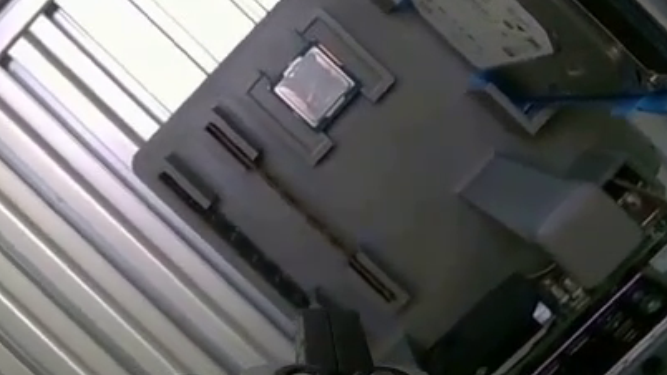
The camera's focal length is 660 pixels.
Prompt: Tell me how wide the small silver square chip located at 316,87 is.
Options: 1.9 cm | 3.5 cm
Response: 3.5 cm

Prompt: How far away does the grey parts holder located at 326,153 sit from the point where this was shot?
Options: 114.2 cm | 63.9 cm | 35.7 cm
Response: 35.7 cm

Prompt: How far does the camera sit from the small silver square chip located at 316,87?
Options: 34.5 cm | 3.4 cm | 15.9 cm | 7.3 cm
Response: 34.5 cm

